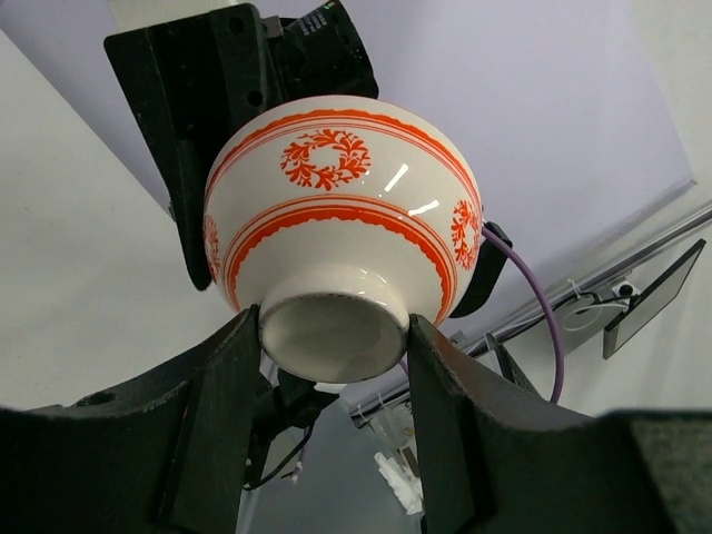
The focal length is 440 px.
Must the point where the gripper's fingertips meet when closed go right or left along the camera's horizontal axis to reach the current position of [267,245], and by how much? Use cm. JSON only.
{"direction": "left", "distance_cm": 2.1}

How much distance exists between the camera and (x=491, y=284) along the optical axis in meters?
0.51

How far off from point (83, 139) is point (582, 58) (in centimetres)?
86.8

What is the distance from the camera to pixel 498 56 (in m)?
0.76

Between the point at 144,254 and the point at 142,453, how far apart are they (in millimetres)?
686

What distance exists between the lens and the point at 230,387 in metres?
0.11

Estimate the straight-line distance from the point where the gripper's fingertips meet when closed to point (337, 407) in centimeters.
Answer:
84.3

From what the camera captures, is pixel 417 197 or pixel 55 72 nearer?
pixel 417 197

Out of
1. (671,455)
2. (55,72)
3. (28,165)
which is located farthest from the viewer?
(55,72)

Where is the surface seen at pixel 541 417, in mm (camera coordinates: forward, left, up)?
(63, -27, -22)

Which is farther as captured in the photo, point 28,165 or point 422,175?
point 28,165

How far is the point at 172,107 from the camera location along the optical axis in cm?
20.3

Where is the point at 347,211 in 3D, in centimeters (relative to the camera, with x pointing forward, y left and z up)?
(12.9, 0.2, 1.7)

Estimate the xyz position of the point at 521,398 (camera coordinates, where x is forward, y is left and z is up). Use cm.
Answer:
(7.8, -3.0, -2.3)

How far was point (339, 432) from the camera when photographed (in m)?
0.88

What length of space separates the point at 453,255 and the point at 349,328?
1.69 inches

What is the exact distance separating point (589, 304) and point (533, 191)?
0.25 m

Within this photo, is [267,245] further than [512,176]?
No

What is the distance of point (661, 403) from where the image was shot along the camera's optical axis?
1.05 m

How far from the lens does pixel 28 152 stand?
59.1cm

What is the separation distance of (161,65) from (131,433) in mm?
194

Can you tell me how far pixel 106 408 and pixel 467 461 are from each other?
2.27 inches

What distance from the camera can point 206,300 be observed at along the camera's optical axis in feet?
2.46

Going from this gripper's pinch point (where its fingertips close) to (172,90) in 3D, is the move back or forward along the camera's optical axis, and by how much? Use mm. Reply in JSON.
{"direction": "forward", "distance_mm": 58}

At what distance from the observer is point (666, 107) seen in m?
0.79

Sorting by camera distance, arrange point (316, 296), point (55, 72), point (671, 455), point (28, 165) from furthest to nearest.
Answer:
1. point (55, 72)
2. point (28, 165)
3. point (316, 296)
4. point (671, 455)

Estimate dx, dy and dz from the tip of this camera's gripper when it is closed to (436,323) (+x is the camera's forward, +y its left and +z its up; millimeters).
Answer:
(12, -36, -2)
